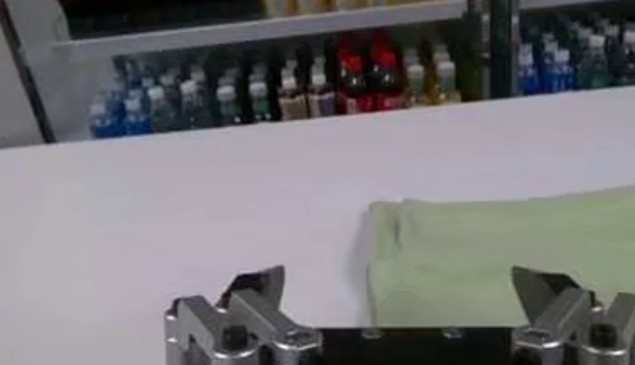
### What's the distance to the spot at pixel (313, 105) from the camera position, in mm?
Somewhere near 1264 millimetres.

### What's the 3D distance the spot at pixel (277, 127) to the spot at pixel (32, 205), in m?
Approximately 0.209 metres.

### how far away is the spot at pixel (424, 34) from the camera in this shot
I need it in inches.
It's 54.0 inches away.

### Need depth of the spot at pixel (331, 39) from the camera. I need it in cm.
Looks like 140.7 centimetres.

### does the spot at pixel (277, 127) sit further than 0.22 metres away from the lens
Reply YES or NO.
YES.

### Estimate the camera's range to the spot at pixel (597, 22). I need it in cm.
It's 129.4 centimetres away.

